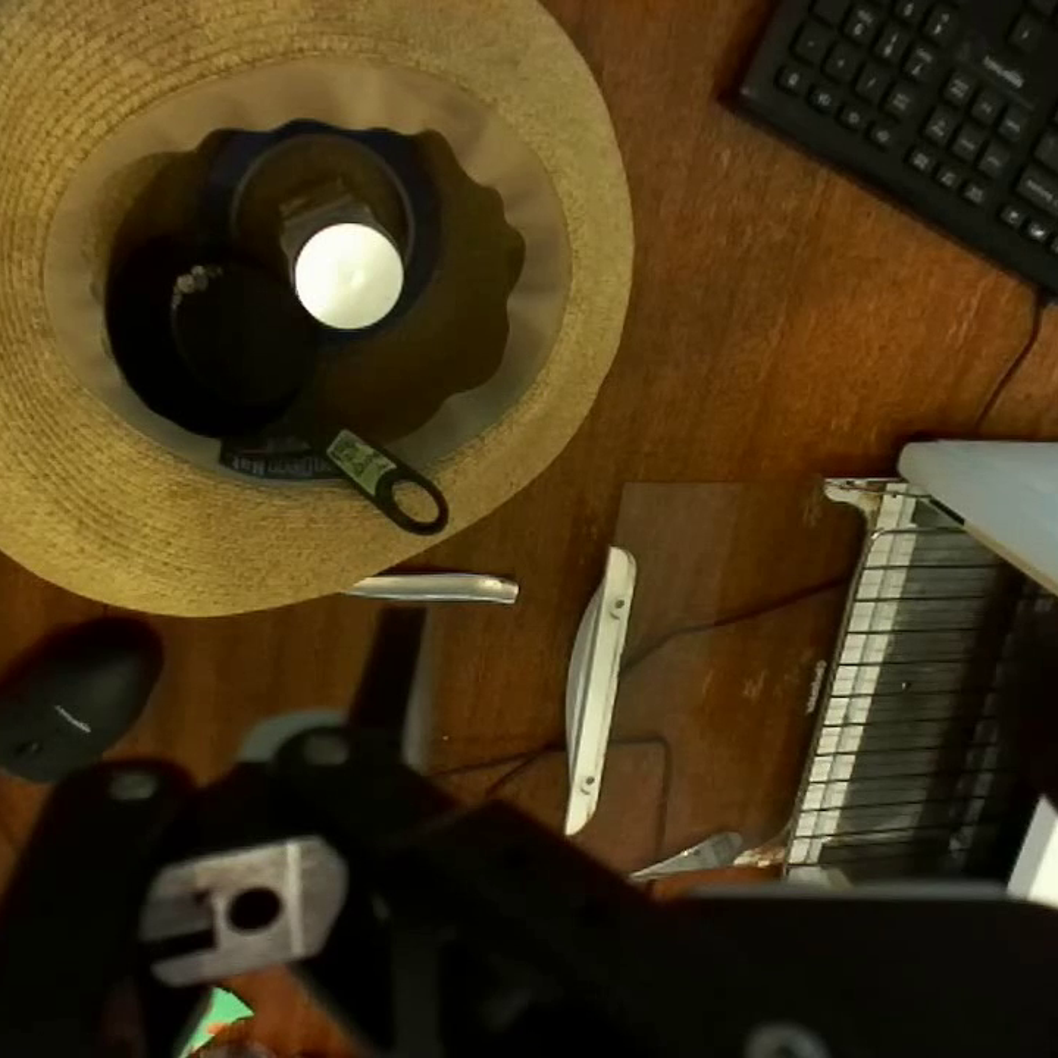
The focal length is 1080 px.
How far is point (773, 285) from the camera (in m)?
0.575
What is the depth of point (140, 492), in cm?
43.1
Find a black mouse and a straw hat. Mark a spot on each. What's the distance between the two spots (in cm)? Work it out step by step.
Black mouse: pixel (68, 700), depth ~ 55.1 cm
Straw hat: pixel (49, 97), depth ~ 38.1 cm
Difference in the image plane ~ 24.8 cm
Depth difference = 55.1 - 38.1 = 17.0 cm
Total distance = sqrt(difference in the image plane**2 + depth difference**2) = sqrt(24.8**2 + 17.0**2) = 30.1 cm
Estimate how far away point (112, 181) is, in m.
0.420
